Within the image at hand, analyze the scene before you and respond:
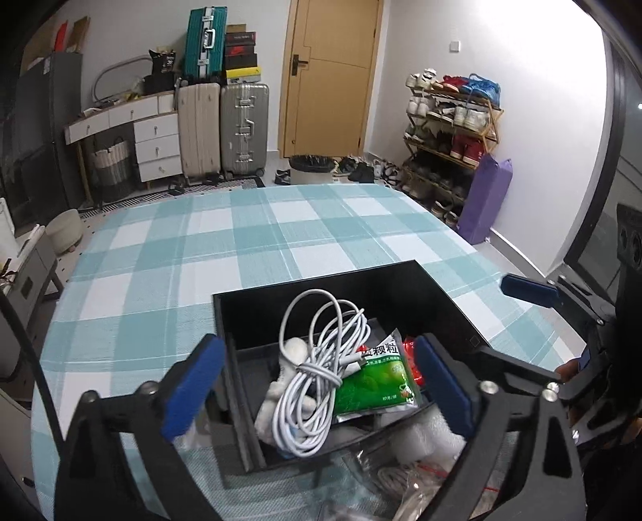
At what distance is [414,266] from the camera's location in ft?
0.698

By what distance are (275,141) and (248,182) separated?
73.0cm

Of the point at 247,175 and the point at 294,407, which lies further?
the point at 247,175

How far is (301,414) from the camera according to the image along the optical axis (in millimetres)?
129

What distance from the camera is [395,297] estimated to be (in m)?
0.231

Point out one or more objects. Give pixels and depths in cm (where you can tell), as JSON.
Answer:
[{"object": "black open box", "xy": [449, 304], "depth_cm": 17.7}, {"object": "red-and-white packet", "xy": [410, 357]}, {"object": "teal checked table", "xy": [257, 236], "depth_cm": 35.0}, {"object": "green snack packet", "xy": [373, 380], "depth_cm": 16.0}, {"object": "shoe rack", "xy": [449, 132], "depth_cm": 130.1}, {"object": "coiled white cable", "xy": [317, 372]}]

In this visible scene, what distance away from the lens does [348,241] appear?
0.365 m

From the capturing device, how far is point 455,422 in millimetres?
62

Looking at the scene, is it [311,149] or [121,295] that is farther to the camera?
[311,149]

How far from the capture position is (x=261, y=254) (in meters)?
0.317

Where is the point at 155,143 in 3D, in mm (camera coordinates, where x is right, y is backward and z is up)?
(-1149, -1283, 861)

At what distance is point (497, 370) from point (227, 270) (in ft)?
0.933

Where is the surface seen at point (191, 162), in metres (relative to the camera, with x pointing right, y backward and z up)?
(-0.920, -1.491, 0.750)

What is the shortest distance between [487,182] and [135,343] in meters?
1.487

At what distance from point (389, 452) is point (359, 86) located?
2.657 m

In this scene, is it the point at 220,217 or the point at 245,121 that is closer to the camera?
the point at 220,217

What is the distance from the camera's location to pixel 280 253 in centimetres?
32.4

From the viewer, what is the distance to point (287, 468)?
8.6 cm
